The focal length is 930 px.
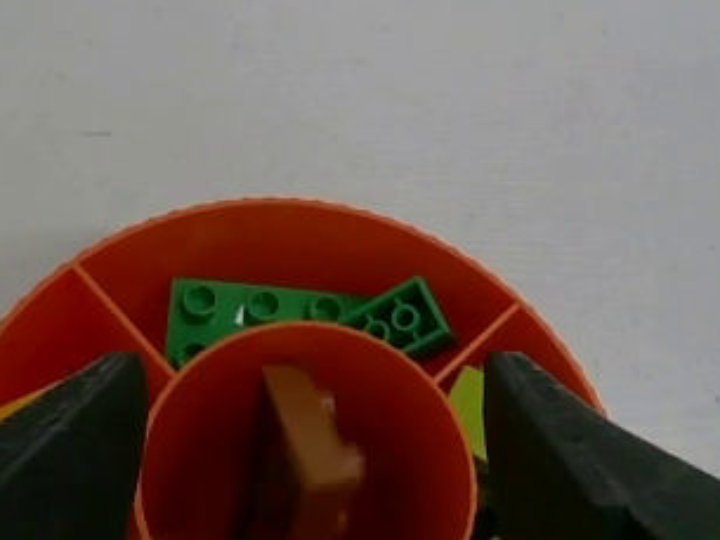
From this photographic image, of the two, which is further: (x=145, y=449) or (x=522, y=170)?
(x=522, y=170)

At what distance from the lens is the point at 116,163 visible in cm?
32.7

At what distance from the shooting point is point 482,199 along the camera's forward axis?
1.142ft

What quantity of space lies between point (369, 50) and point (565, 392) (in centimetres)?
27.4

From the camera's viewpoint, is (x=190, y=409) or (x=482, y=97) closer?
(x=190, y=409)

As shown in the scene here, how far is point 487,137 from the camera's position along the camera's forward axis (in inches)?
14.29

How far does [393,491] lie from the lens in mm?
203

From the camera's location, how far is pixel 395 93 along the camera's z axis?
14.37 inches

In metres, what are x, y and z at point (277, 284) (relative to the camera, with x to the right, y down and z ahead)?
(-0.022, 0.004, 0.240)

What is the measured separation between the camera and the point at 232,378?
0.18m

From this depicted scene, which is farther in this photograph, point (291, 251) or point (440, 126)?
point (440, 126)

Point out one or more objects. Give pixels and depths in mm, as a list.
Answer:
- bowl (270, 227): 225 mm

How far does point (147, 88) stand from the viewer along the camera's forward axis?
345mm

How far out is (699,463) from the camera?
0.31 metres

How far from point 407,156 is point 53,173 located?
0.423 ft

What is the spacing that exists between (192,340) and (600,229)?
0.19m

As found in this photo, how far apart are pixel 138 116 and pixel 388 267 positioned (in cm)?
14.9

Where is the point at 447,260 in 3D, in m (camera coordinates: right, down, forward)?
(0.021, -0.002, 0.223)
